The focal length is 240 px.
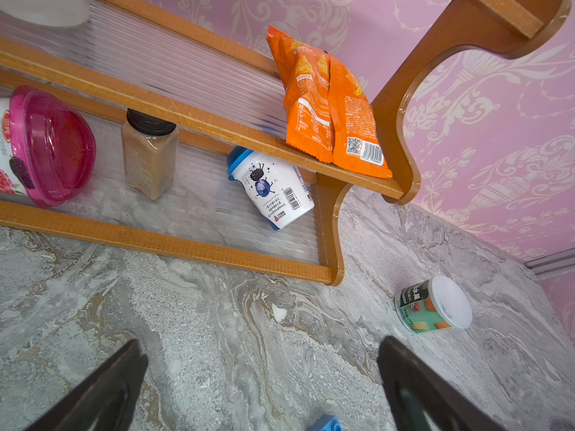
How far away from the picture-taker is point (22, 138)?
16.7 centimetres

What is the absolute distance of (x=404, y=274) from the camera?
45.7 cm

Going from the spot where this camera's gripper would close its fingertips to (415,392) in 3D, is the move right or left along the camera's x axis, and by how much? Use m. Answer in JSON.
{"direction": "right", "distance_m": 0.049}

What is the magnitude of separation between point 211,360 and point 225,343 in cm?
2.0

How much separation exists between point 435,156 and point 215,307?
0.512 metres

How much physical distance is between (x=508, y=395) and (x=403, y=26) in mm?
565

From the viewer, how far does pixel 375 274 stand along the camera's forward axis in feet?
1.379

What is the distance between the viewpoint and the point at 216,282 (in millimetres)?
279

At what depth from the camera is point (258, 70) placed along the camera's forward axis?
0.888 ft

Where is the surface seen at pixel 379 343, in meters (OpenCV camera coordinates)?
(0.126, 0.167, 0.354)

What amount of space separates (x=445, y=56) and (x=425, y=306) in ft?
0.951

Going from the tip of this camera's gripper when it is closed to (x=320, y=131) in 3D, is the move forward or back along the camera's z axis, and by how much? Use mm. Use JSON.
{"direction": "forward", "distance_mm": 126}

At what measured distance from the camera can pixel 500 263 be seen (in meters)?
0.661

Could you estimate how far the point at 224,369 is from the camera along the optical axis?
0.241m

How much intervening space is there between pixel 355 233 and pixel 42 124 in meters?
0.431

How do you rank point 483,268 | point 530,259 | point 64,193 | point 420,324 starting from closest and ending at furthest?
point 64,193
point 420,324
point 483,268
point 530,259

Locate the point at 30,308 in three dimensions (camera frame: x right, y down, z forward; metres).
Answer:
(-0.222, 0.075, 0.186)

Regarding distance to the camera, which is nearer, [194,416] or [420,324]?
[194,416]

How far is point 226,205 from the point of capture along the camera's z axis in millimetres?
338

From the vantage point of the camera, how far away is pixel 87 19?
0.184 metres

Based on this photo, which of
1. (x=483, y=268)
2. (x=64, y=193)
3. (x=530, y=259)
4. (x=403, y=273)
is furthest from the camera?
(x=530, y=259)

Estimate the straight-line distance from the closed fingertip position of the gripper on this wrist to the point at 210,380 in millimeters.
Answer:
182

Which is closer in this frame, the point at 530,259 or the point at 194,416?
the point at 194,416

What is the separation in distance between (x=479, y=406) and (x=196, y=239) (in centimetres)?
46.8

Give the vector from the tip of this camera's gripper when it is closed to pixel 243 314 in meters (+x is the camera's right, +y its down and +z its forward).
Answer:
(-0.043, 0.058, 0.183)

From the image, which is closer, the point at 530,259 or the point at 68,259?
the point at 68,259

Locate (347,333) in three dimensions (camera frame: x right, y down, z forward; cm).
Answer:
(7.8, 14.8, 33.6)
